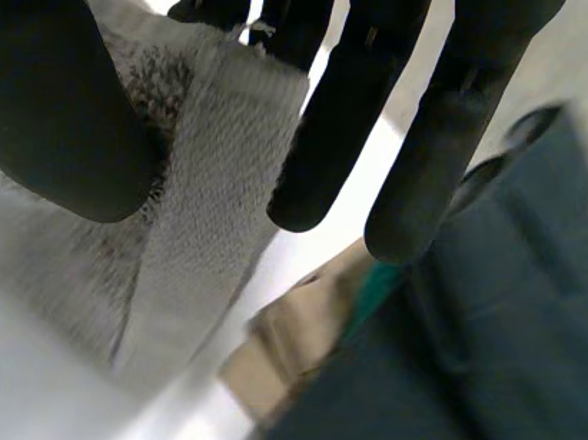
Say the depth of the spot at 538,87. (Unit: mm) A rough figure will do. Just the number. 570
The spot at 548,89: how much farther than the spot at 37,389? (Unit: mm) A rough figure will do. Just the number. 368
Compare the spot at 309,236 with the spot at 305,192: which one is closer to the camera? spot at 305,192
